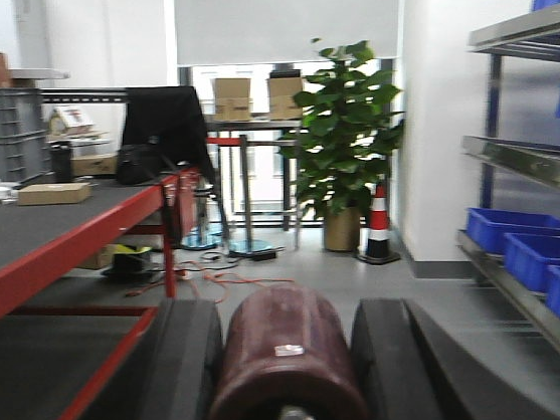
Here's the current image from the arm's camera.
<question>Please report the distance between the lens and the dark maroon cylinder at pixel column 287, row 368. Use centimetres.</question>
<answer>8.9</answer>
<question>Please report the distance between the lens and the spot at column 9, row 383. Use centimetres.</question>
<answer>201.6</answer>
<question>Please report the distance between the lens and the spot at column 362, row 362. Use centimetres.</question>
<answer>9.6</answer>
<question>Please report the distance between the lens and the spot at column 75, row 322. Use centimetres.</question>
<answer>250.8</answer>
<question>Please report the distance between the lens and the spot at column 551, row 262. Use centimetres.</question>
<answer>188.7</answer>
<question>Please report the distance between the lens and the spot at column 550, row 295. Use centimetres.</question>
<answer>180.0</answer>
